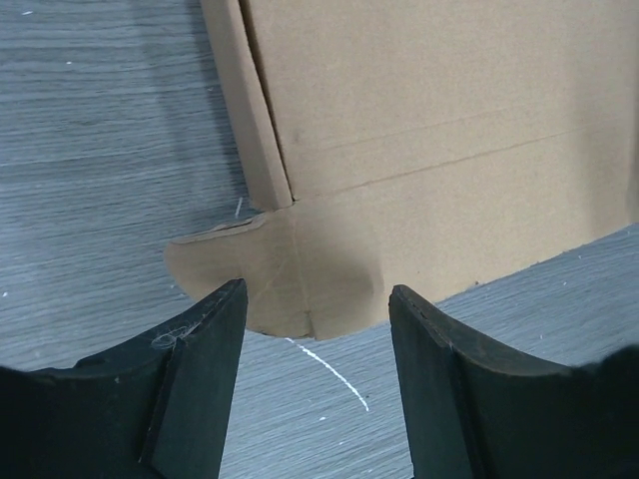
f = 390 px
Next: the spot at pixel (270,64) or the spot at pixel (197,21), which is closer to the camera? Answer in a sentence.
The closer one is the spot at pixel (270,64).
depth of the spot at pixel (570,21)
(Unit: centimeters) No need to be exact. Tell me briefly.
Looks like 18 cm.
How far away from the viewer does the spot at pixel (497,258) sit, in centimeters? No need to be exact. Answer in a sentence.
It's about 18 cm away.
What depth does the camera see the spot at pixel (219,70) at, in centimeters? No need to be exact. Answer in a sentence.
That's 18 cm.
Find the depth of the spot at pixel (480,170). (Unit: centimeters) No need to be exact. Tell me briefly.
Looks like 17 cm.
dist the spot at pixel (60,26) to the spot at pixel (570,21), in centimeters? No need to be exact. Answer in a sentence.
The distance is about 23 cm.
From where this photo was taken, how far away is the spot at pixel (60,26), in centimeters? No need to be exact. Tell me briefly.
Close to 16 cm.
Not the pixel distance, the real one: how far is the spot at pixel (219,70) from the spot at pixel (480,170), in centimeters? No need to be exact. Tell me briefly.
Somewhere around 13 cm.
